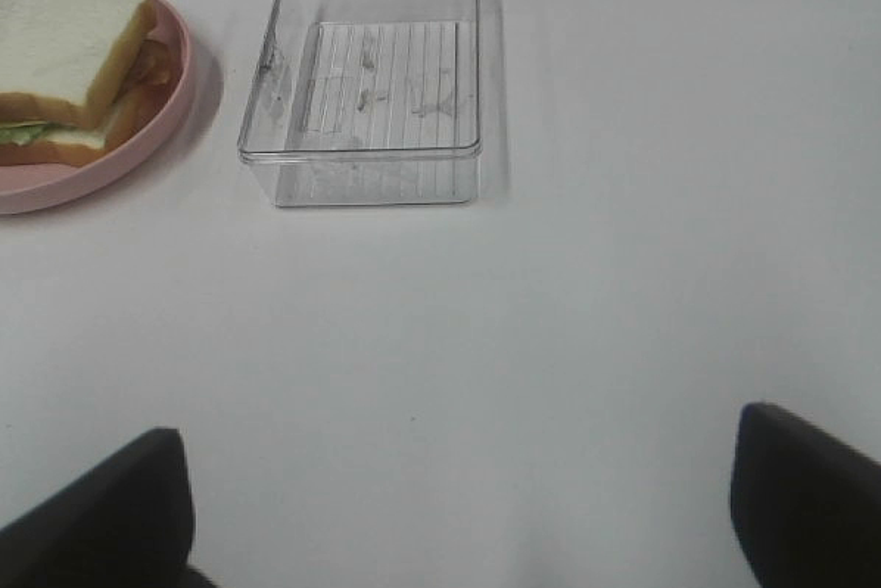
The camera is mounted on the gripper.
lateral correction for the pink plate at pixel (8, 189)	Left: 0.26 meters
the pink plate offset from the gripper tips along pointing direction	0.34 meters
